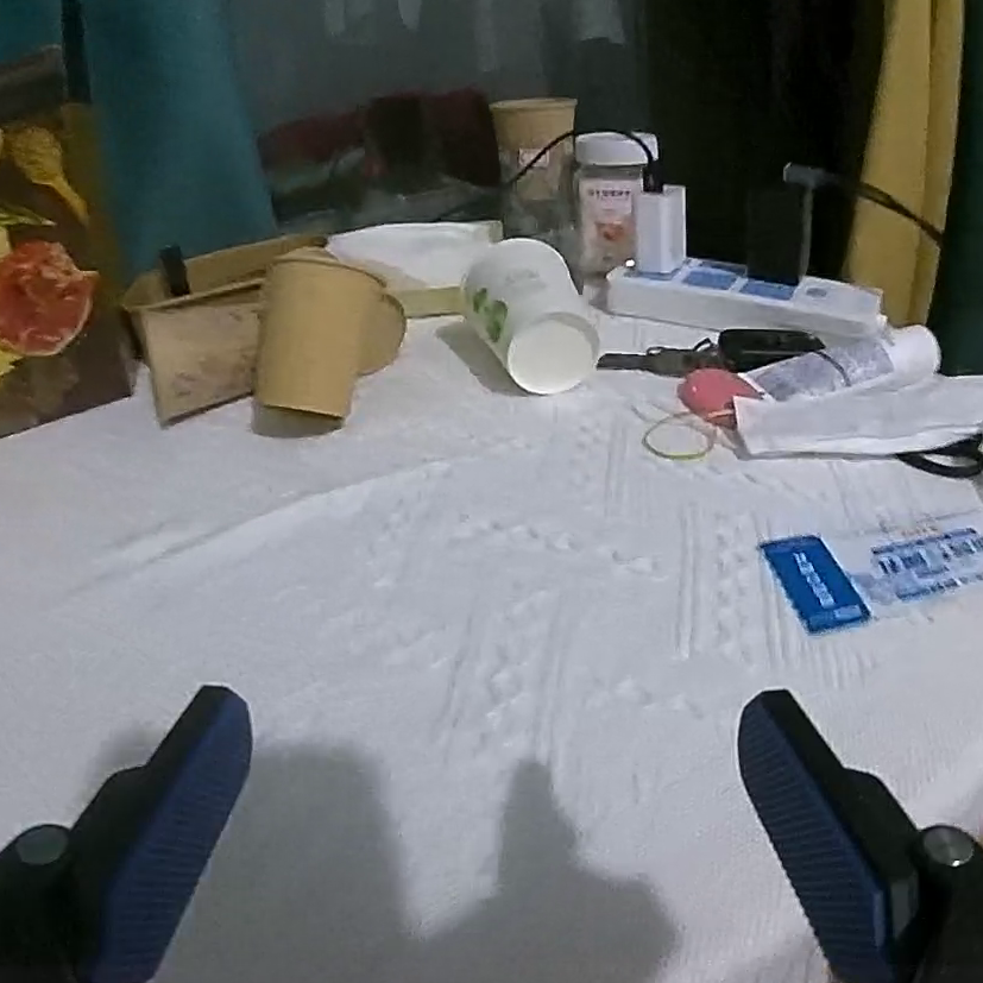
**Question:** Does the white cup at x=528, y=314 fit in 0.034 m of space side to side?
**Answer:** No

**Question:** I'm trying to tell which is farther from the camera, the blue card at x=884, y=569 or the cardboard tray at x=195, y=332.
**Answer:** The cardboard tray

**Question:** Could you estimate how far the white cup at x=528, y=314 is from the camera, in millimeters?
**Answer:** Approx. 387 mm

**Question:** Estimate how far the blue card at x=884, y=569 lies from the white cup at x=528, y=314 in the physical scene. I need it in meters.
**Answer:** Approx. 0.225 m

